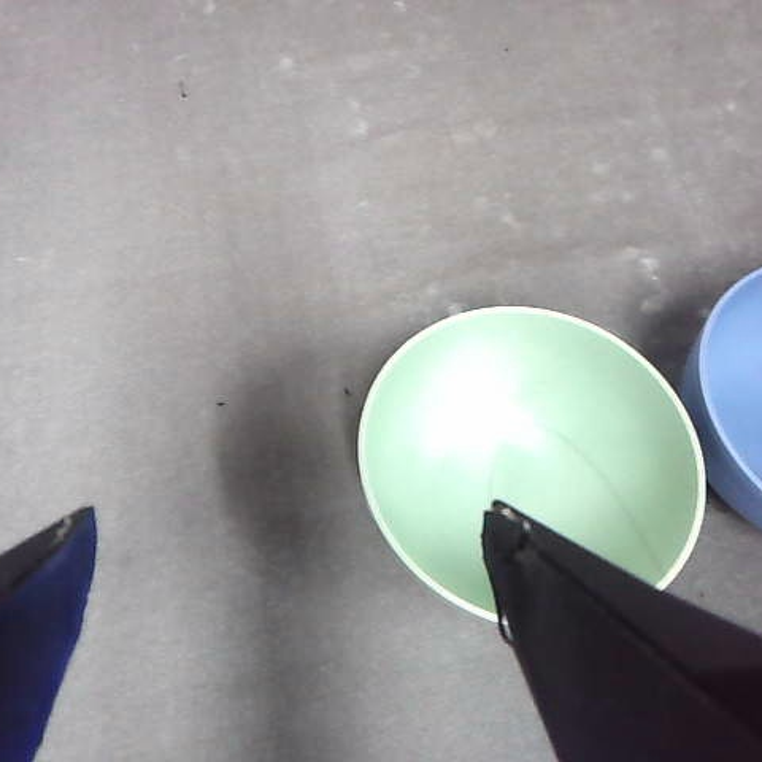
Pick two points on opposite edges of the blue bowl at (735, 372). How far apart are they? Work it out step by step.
Actual size ≈ 10.7 cm
Opposite edges: (734, 286), (734, 507)
Size in the image = 507 - 286 = 221 px
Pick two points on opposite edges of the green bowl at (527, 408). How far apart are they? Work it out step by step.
Actual size ≈ 14.8 cm
Opposite edges: (364, 486), (690, 426)
Size in the image = sqrt((690 - 364)^2 + (486 - 426)^2) = 331 px
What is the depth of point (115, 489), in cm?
40.0
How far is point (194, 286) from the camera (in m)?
0.455
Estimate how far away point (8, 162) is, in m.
0.506
